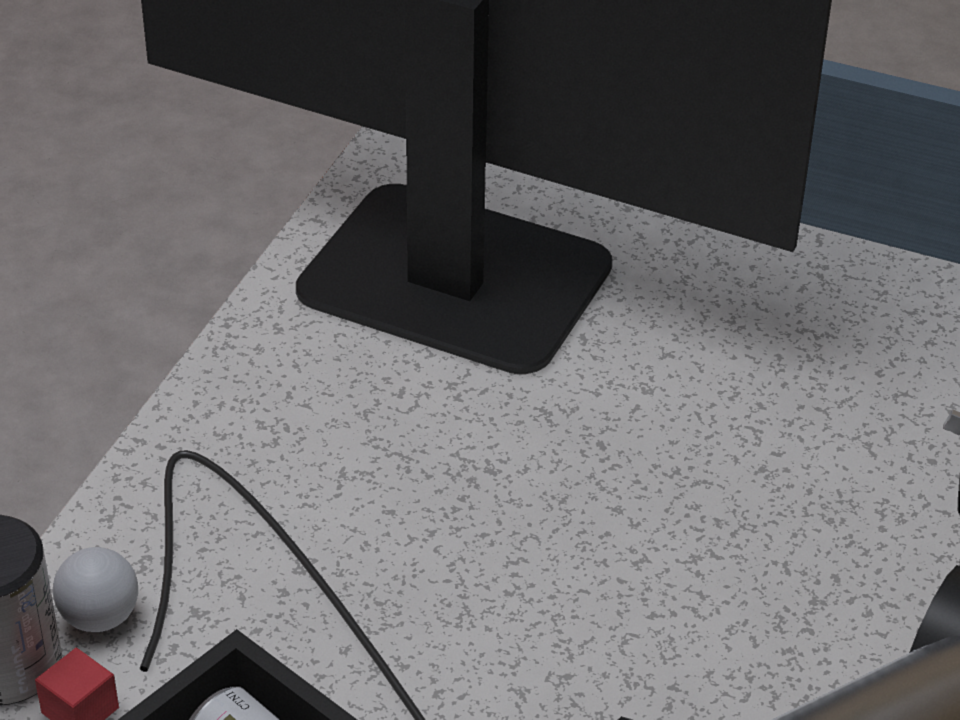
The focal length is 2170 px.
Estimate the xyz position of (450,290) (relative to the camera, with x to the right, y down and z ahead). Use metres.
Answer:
(-0.023, -0.055, 1.713)

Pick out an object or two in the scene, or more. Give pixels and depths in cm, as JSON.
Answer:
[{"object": "ball", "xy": [95, 589], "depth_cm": 142.8}, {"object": "monitor", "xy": [528, 106], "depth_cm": 159.9}]

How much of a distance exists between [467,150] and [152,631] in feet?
1.400

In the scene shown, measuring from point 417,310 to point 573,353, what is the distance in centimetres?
12.8

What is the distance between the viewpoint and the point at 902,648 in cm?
146.4

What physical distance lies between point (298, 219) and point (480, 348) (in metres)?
0.228

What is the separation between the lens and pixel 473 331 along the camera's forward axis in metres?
1.685

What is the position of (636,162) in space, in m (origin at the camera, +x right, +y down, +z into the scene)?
(0.114, -0.144, 1.587)

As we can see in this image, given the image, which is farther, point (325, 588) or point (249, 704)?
point (325, 588)

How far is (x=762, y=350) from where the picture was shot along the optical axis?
1.688 m

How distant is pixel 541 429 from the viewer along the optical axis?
1.619 meters

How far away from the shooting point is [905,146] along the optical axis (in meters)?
1.720

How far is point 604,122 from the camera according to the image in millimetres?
1577

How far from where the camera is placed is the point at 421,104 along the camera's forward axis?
5.273 feet

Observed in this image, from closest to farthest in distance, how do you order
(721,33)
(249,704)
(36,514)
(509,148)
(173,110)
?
(249,704) → (721,33) → (509,148) → (36,514) → (173,110)

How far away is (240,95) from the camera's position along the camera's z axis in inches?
135.06

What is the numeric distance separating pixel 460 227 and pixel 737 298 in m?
0.237

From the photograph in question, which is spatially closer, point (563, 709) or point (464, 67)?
point (563, 709)
